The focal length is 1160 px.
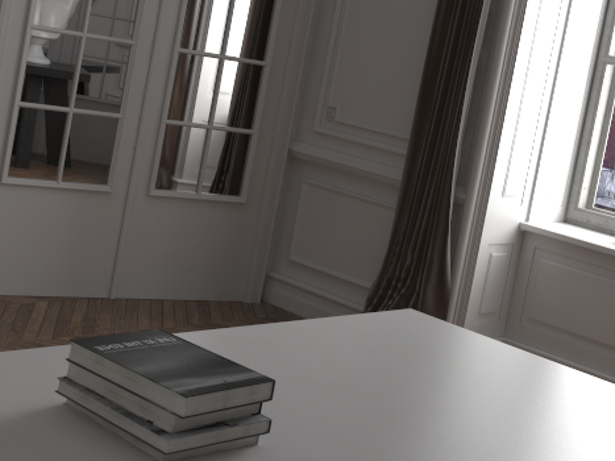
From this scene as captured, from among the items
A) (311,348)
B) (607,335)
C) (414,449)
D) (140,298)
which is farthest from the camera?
(140,298)

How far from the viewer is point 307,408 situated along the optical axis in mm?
2019

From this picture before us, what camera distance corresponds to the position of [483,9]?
4.89 meters

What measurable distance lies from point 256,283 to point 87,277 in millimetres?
882

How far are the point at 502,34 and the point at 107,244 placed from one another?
1995 mm

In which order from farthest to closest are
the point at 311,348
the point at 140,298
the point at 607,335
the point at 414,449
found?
the point at 140,298 → the point at 607,335 → the point at 311,348 → the point at 414,449

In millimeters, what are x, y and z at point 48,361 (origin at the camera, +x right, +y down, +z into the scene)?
(-440, 220, 2009)

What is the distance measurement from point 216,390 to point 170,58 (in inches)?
147

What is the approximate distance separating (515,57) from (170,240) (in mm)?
1804

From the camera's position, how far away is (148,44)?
5.17 meters

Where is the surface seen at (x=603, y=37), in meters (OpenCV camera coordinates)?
(1.39, -0.90, 5.38)

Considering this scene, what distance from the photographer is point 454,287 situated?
16.8ft

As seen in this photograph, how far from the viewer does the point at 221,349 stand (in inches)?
89.1

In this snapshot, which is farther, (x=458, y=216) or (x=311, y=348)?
(x=458, y=216)

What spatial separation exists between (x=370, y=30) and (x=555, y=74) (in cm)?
89

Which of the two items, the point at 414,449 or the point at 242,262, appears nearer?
the point at 414,449

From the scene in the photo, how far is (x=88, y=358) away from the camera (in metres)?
1.78

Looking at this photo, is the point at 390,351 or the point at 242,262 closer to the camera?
the point at 390,351

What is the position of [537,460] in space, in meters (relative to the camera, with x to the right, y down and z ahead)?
(0.38, 0.38, 1.98)

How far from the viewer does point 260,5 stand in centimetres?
542

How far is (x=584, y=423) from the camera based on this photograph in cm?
223

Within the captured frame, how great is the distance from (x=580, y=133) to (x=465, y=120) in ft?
2.53

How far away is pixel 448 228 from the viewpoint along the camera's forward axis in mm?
5072
